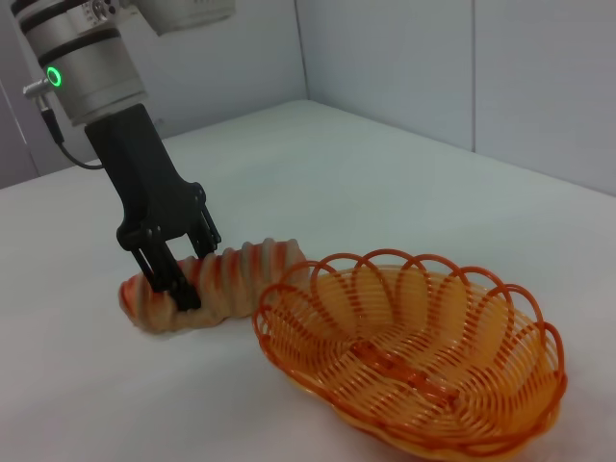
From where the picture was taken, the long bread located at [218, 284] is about 43.1cm away.
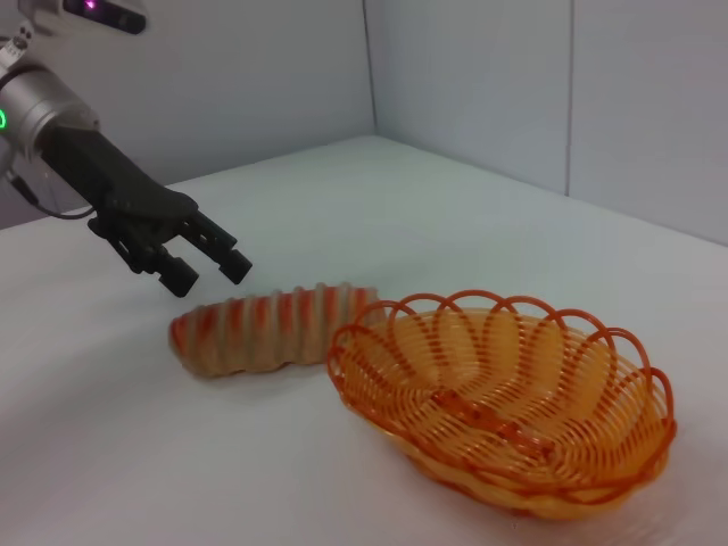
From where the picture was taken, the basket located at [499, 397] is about 38.1cm away.
